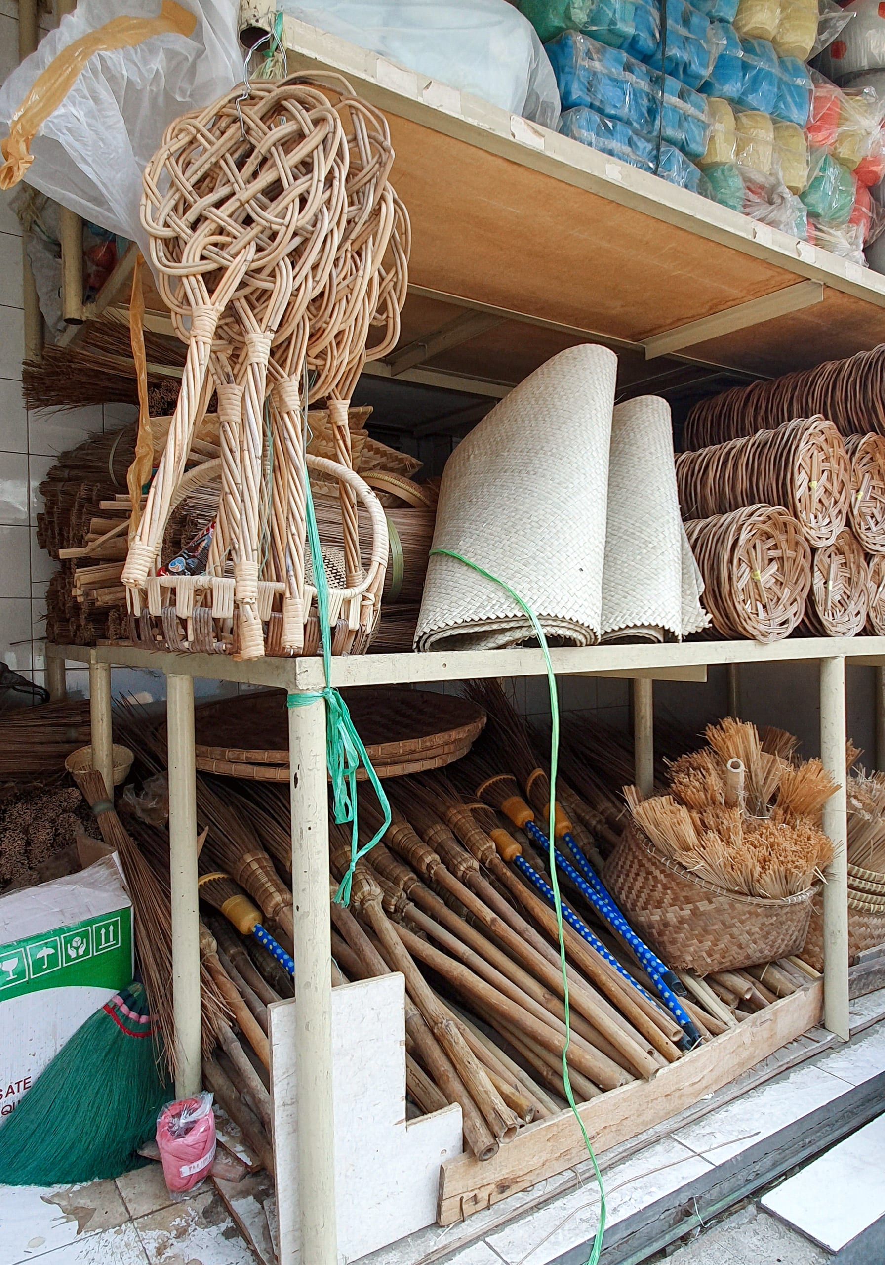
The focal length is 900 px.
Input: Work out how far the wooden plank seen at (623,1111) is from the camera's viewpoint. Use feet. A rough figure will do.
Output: about 5 feet
